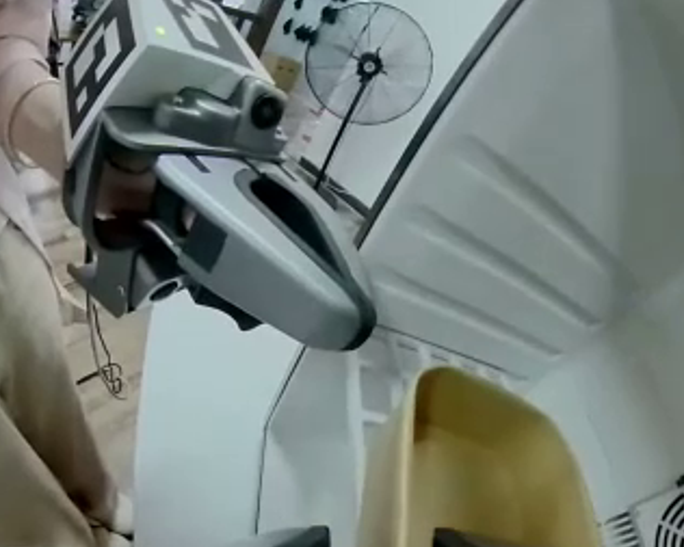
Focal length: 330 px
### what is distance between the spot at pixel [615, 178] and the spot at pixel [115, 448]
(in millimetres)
Roughly 1445mm.

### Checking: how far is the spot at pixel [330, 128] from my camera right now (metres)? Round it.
Approximately 2.44m.

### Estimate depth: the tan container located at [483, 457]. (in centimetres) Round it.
Somewhere near 14cm.

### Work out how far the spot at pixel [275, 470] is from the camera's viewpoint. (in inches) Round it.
11in or so.

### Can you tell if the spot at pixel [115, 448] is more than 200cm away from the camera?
Nope

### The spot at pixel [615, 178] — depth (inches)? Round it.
Somewhere near 6in.

